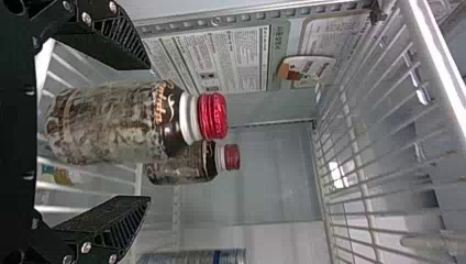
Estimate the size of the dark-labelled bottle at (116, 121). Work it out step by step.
True span: about 12.9 cm
Endpoints: (46, 123), (226, 120)
Span in pixels = sqrt((226 - 46)^2 + (123 - 120)^2) = 180 px
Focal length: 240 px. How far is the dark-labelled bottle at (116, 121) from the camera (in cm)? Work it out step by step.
Depth = focal length * true span / span in pixels = 240 * 12.9 / 180 = 17.2 cm
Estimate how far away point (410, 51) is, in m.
0.182
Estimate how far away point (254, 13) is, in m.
0.224
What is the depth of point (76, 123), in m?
0.167
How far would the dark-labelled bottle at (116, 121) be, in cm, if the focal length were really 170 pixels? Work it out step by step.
Depth = focal length * true span / span in pixels = 170 * 12.9 / 180 = 12.2 cm
